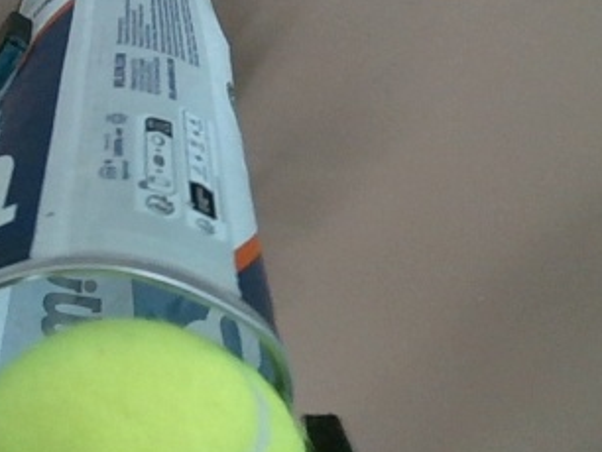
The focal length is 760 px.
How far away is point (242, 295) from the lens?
0.144 m

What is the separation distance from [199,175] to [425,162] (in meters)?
0.245

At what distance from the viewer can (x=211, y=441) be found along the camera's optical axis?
4.39 inches

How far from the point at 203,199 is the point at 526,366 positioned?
1.321 feet

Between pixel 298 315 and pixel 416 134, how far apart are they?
0.126 m

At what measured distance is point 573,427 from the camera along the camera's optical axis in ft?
1.870

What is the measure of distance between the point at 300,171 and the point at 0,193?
0.773 feet

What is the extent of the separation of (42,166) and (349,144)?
235 mm

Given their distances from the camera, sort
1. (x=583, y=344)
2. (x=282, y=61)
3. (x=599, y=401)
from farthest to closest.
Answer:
(x=599, y=401), (x=583, y=344), (x=282, y=61)

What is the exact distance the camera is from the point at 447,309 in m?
0.463

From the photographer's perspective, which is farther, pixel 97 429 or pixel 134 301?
pixel 134 301

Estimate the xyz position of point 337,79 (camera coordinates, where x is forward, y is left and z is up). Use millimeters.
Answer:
(348, -16, 67)

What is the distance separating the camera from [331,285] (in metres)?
0.431

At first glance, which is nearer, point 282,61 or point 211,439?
point 211,439

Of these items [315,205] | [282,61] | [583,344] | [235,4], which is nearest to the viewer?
[235,4]

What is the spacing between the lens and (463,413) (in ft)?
1.745

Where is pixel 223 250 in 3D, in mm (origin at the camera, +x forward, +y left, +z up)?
(149, 15, -5)

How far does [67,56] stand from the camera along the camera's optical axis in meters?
0.187

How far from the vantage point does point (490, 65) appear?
36.3 cm

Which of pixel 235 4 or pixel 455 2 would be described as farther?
pixel 455 2

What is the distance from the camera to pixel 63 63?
18.4cm

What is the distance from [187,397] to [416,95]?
10.75 inches

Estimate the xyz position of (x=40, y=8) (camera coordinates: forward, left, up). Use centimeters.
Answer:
(22.2, 8.0, 6.7)
